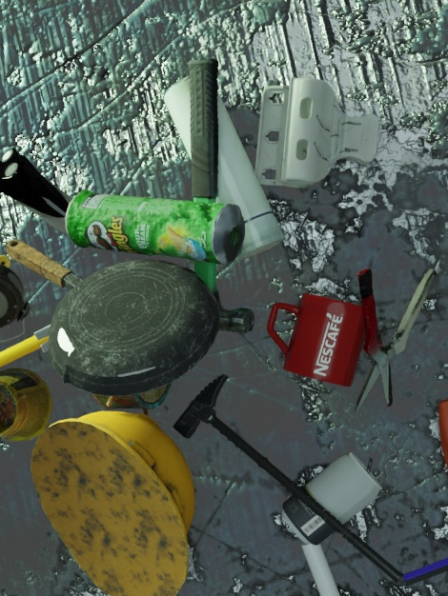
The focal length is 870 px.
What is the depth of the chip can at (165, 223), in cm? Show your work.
Edge pixels: (65, 213), (244, 236)
Real span parallel to the image plane ≈ 21.5 cm
Apparent span = sqrt((244 - 65)^2 + (236 - 213)^2) = 180 px
Distance from the camera = focal length * real span / apparent span = 870 * 21.5 / 180 = 103.9 cm
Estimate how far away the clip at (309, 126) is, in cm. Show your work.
Edge pixels: (257, 132), (378, 132)
Real span parallel to the image plane ≈ 14.6 cm
Apparent span = 378 - 257 = 121 px
Distance from the camera = focal length * real span / apparent span = 870 * 14.6 / 121 = 105.0 cm
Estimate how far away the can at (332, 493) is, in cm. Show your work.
Edge pixels: (289, 529), (368, 470)
Real span parallel to the image plane ≈ 12.0 cm
Apparent span = sqrt((368 - 289)^2 + (529 - 470)^2) = 99 px
Distance from the camera = focal length * real span / apparent span = 870 * 12.0 / 99 = 105.5 cm
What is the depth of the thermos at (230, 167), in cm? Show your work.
Edge pixels: (180, 79), (266, 250)
Real span parallel to the image plane ≈ 23.7 cm
Apparent span = sqrt((266 - 180)^2 + (250 - 79)^2) = 191 px
Distance from the camera = focal length * real span / apparent span = 870 * 23.7 / 191 = 108.0 cm
